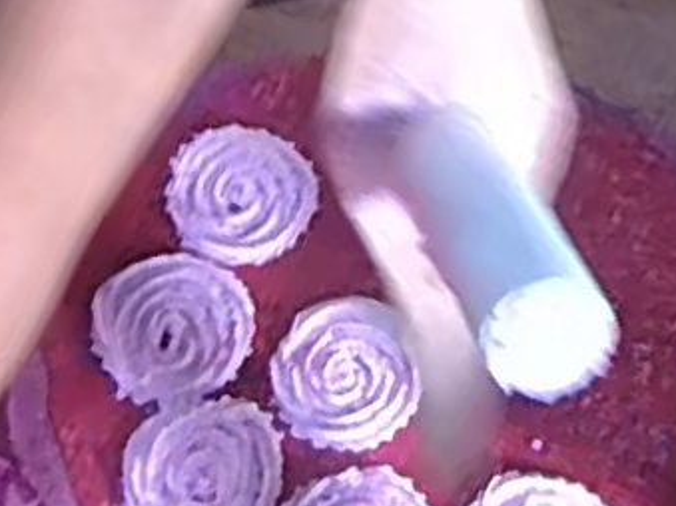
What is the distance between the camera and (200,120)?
26.75 inches

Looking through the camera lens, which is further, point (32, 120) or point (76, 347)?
point (76, 347)

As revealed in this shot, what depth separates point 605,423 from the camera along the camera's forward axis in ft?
1.983

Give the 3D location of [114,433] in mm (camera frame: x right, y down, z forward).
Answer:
(-108, 87, 602)

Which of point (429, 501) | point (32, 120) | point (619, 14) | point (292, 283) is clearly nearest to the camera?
point (32, 120)

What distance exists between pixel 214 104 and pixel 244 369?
0.151 m

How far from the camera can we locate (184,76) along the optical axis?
35.7cm

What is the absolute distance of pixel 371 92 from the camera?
1.187ft

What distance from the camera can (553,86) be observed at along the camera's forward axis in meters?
0.363

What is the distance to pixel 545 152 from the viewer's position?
0.373 meters

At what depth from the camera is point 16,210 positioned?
14.62 inches

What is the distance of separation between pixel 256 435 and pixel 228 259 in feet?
0.317

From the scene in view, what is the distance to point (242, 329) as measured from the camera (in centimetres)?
62.3

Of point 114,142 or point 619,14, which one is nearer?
point 114,142

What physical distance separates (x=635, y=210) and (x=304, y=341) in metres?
0.187

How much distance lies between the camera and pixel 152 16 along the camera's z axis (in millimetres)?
338

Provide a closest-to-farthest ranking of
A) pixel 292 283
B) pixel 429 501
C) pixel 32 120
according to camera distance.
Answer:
pixel 32 120 < pixel 429 501 < pixel 292 283

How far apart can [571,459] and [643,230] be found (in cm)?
13.1

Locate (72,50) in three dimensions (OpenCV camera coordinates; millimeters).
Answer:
(-72, -54, 341)

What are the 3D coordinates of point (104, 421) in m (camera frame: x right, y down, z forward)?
(-0.113, 0.082, 0.603)

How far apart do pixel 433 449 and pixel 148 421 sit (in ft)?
0.449

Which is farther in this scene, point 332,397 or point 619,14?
point 619,14

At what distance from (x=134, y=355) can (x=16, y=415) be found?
63 millimetres
